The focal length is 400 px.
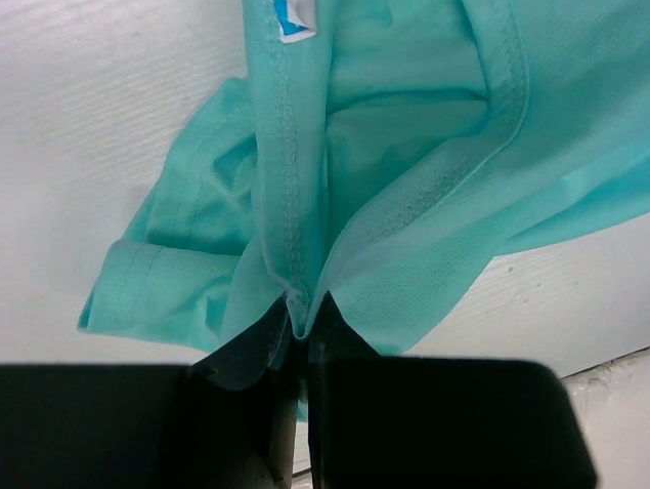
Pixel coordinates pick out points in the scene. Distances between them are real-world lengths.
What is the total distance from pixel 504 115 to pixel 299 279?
4.36 inches

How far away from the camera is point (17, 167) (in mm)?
151

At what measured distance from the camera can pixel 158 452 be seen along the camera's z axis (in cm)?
3.3

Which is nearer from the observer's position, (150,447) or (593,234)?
(150,447)

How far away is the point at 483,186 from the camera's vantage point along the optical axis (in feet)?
0.54

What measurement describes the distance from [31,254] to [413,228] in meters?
0.16

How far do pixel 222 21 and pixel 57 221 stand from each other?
0.341 feet

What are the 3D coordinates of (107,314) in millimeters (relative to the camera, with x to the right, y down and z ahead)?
(-92, 30, 167)

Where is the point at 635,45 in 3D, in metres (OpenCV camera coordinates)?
(0.128, -0.082, 0.166)

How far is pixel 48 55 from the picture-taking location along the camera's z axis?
0.454ft

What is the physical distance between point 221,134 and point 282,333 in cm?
9.4

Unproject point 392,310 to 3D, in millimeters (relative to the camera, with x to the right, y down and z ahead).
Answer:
(33, 32, 193)

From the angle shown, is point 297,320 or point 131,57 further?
point 131,57

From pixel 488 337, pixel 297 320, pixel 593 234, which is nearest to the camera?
pixel 297 320

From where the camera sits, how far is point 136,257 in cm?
16.6

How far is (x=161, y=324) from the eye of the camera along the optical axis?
0.18 meters

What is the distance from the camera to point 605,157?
0.18 meters

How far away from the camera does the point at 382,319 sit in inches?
7.64

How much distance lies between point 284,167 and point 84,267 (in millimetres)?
100

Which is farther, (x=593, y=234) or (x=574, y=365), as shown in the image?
(x=574, y=365)

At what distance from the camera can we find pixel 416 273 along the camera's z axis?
18.7cm

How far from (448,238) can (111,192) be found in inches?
5.73

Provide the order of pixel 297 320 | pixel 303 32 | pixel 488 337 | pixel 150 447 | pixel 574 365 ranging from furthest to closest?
pixel 574 365 → pixel 488 337 → pixel 303 32 → pixel 297 320 → pixel 150 447
